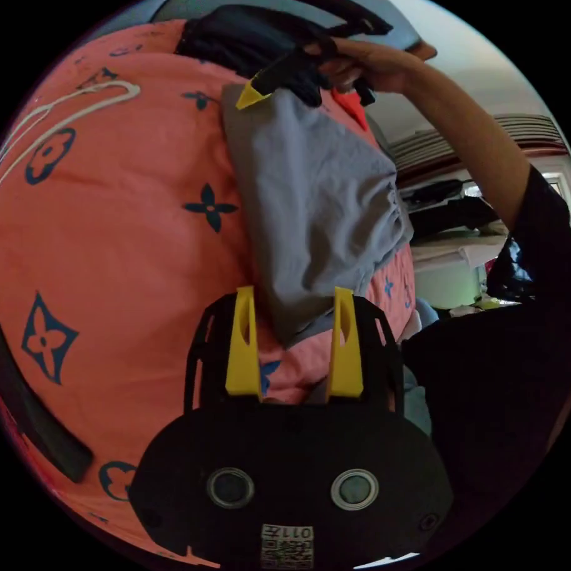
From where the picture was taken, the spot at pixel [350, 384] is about 6.2 centimeters away.
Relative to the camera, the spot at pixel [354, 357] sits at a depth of 7.2 centimeters.
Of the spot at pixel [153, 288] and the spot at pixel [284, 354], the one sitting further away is the spot at pixel [284, 354].
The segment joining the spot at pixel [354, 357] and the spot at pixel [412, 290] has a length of 60.4 centimeters.
